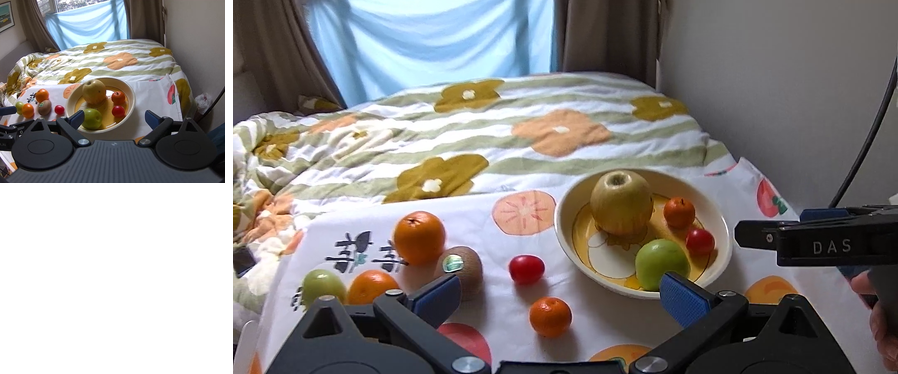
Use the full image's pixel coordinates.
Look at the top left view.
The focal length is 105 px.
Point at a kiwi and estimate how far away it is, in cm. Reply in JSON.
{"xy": [44, 107], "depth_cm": 29.2}
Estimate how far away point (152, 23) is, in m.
1.149
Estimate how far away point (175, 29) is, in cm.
86.5
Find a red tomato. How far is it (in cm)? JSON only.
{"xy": [118, 111], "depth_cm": 25.1}
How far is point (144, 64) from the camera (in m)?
0.778
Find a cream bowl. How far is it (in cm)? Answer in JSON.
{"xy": [132, 90], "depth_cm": 29.2}
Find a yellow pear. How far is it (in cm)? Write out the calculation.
Position in the image: (94, 91)
Edge pixels: (82, 94), (106, 93)
Span in pixels = √((106 - 82)² + (94 - 93)²) = 24 px
True span ≈ 6.9 cm
Depth = focal length × true span / span in pixels = 105 × 6.9 / 24 = 30.2 cm
